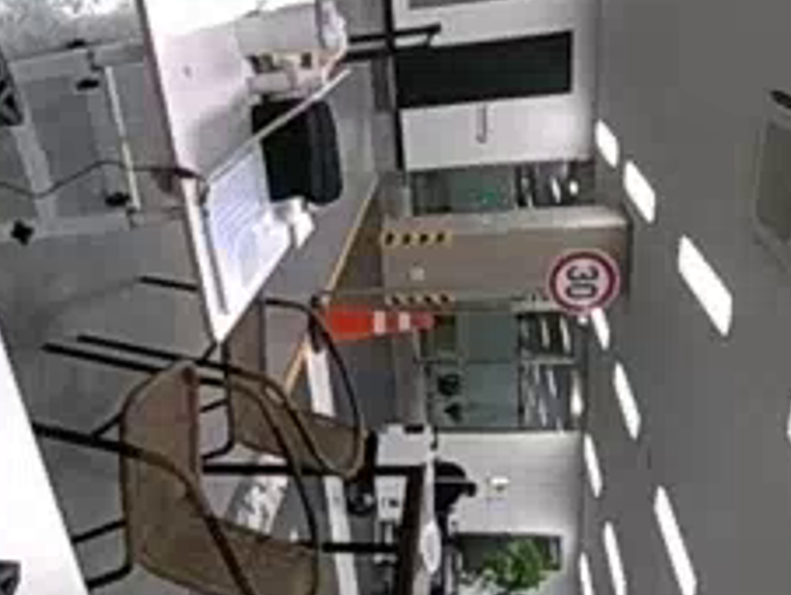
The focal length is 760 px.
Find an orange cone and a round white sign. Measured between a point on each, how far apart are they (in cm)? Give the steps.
Orange cone: pixel (376, 320), depth ≈ 515.6 cm
Round white sign: pixel (586, 281), depth ≈ 498.4 cm
Difference across the image ≈ 139.1 cm
Depth difference = 515.6 − 498.4 = 17.2 cm
Straight-line distance = √(difference across the image² + depth difference²) = √(139.1² + 17.2²) = 140.2 cm
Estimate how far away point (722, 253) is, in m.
5.058
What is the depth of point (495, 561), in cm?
962.2
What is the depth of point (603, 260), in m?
4.891
